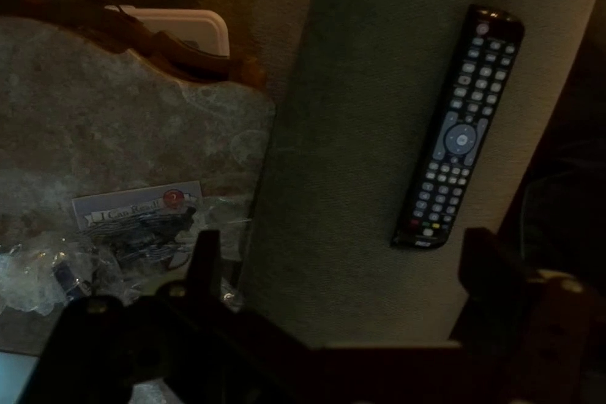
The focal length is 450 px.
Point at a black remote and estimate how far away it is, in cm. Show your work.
Pixel: (491, 34)
Opposite edges: (420, 247), (500, 10)
Size in pixels = √((500 - 420)² + (247 - 10)²) = 250 px
Actual size ≈ 20.9 cm
Distance from the camera = focal length × actual size / size in pixels = 450 × 20.9 / 250 = 37.6 cm
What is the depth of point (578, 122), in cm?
50.9
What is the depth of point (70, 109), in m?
0.509
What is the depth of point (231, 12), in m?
1.021
